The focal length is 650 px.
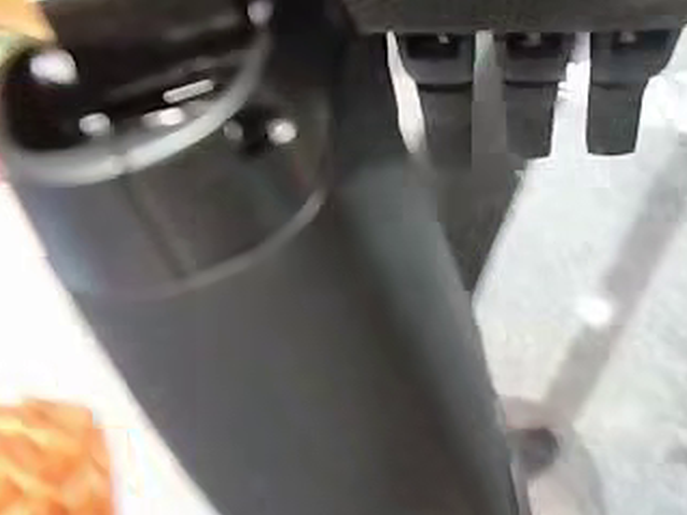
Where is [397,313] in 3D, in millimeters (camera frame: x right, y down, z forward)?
(6, 6, 71)

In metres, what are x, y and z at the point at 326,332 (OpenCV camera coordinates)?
(-0.001, 0.007, 0.065)

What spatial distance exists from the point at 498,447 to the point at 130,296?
0.056 m

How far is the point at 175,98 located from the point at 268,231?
1.7cm

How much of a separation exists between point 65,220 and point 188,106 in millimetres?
13

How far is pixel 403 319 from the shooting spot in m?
0.072

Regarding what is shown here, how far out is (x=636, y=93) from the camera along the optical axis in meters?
0.121

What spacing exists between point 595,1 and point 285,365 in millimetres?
50

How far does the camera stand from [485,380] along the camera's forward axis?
3.51 inches

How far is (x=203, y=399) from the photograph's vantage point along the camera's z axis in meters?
0.070

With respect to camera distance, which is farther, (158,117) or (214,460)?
(214,460)

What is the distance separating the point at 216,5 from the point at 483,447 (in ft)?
0.207

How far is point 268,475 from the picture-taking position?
0.255ft

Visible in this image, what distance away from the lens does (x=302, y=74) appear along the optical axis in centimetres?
6.0

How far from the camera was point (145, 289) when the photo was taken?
0.061m

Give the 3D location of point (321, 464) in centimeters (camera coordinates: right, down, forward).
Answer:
(-0.2, 2.3, 7.6)

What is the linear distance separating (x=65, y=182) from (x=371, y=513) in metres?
0.053

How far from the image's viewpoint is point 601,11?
2.64 inches

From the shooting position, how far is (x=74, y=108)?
0.215 feet
